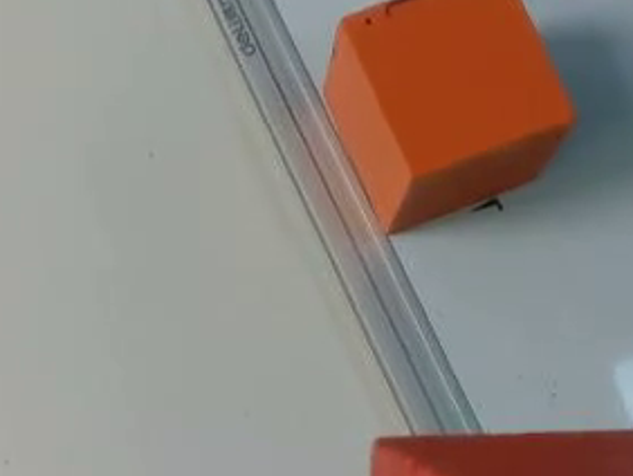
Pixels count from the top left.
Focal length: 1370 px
<question>Depth to point (41, 7), please. Use inches.</question>
<answer>17.1</answer>
<question>Checking: how far is point (432, 304) from my camera right now in inches?</question>
<answer>16.2</answer>
<question>Depth reading at point (261, 326) in inches?</question>
<answer>16.0</answer>
<question>I'm wondering how far point (432, 304) is from point (261, 326). Use inches.</question>
<answer>2.0</answer>
